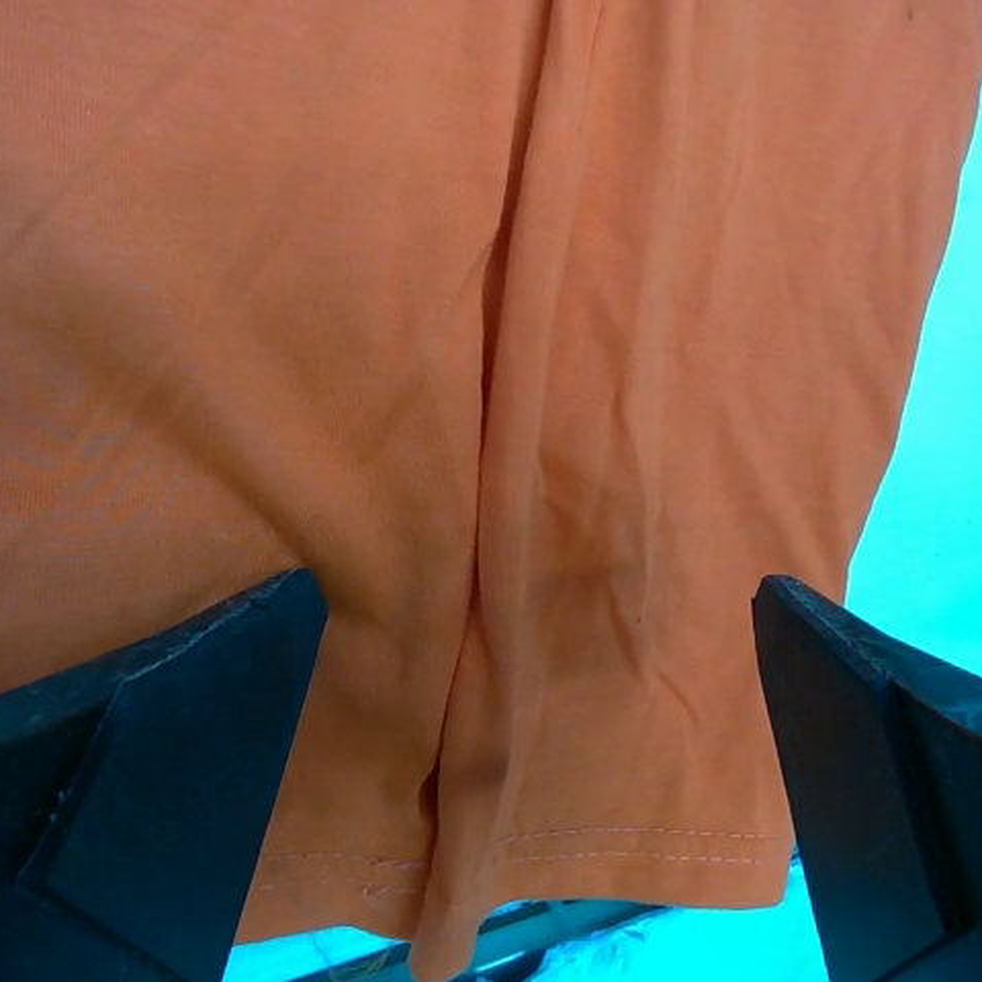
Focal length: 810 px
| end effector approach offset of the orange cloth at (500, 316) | 0.04 m |
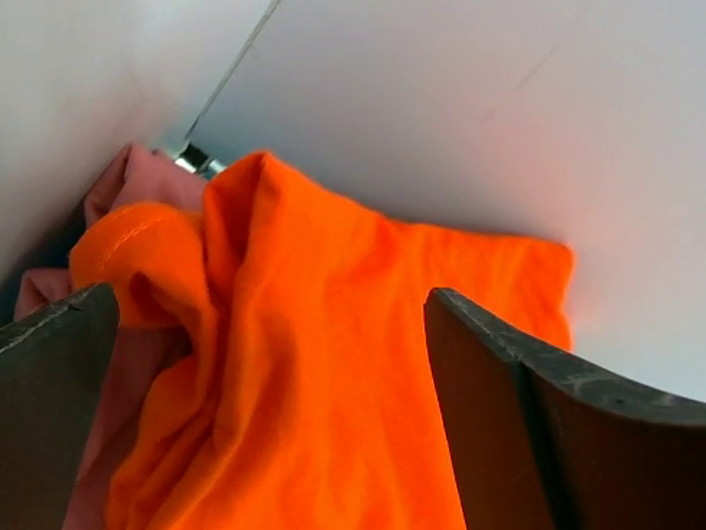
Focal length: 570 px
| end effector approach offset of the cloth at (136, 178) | 0.07 m |
